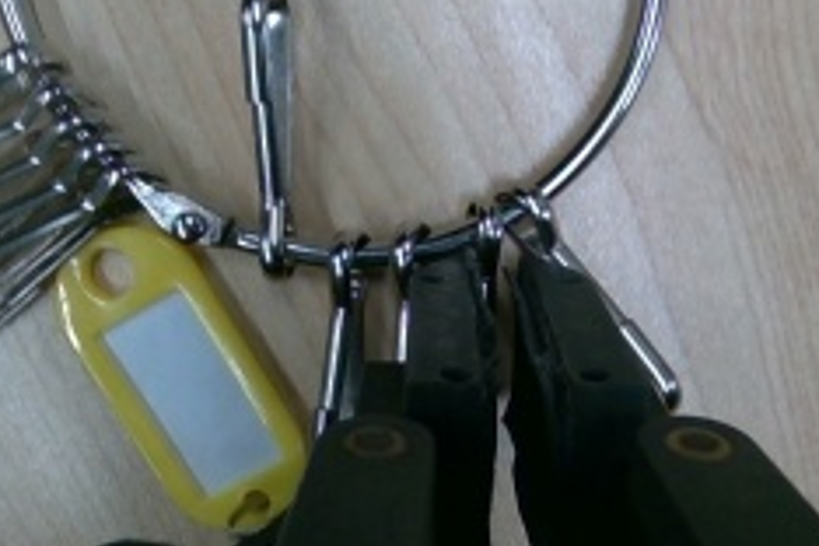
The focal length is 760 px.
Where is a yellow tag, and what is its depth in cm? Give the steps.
Location: (201, 407)
Opposite edges: (117, 419), (242, 340)
Size in pixels = √((242 − 117)² + (419 − 340)²) = 148 px
Actual size ≈ 2.1 cm
Depth = focal length × actual size ÷ size in pixels = 760 × 2.1 ÷ 148 = 10.8 cm
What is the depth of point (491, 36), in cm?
10.3
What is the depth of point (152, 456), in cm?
10.9
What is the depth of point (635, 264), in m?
0.111
